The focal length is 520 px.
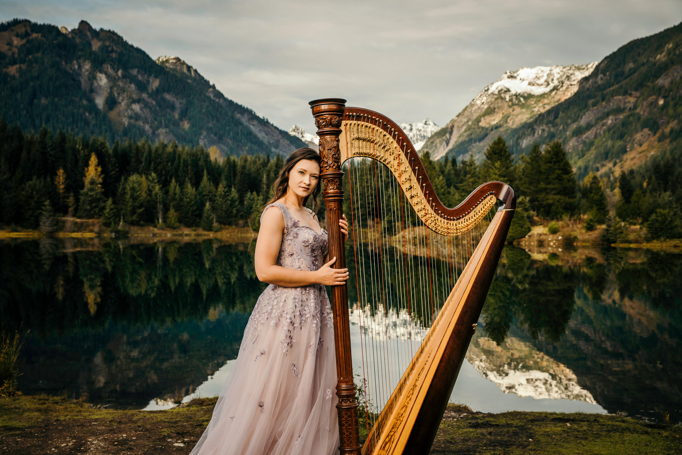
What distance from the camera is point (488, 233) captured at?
498 centimetres

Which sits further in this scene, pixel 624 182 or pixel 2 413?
pixel 624 182

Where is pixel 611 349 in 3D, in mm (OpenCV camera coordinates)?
(5128, 2314, 9906)

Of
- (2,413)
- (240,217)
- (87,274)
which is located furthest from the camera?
(240,217)

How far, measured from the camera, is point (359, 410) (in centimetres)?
535

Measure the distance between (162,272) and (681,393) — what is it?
19.1 m

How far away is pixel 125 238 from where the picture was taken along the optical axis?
48.5 m

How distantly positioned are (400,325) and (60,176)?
51.4 metres

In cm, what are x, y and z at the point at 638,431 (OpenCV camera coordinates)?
(283, 194, 498)

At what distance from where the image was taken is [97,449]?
4.28 m

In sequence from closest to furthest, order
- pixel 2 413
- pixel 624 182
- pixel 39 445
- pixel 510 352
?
pixel 39 445, pixel 2 413, pixel 510 352, pixel 624 182

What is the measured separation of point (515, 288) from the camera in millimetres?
17250

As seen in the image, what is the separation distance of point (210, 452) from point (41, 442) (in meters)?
2.39

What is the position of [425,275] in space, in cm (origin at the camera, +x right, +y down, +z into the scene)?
(298, 171, 1844)

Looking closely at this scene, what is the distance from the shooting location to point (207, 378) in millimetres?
8133

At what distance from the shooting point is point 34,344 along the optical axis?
983cm

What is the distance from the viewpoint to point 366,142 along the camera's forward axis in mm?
2822

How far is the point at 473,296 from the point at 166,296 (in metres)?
13.9

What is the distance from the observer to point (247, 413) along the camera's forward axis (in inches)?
112

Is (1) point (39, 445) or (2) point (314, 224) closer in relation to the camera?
(2) point (314, 224)

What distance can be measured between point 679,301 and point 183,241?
135 ft

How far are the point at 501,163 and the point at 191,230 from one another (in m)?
32.1

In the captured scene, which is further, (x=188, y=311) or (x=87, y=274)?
(x=87, y=274)
